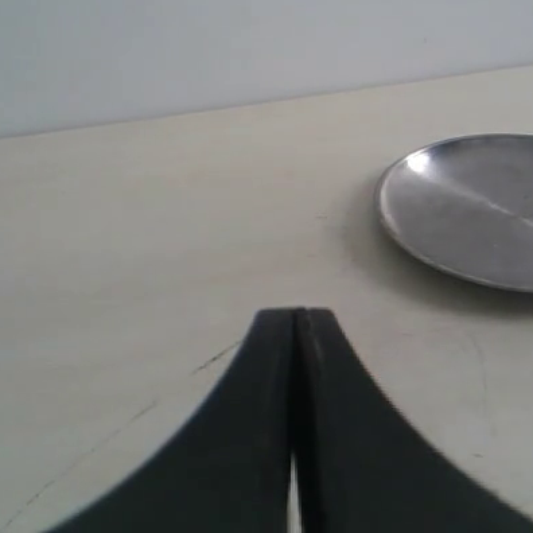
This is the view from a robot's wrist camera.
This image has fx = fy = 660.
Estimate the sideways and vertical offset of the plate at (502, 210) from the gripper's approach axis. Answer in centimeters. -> Move the gripper 15 centimeters to the right and 12 centimeters down.
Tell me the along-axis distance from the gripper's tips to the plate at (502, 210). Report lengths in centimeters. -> About 34 centimeters.
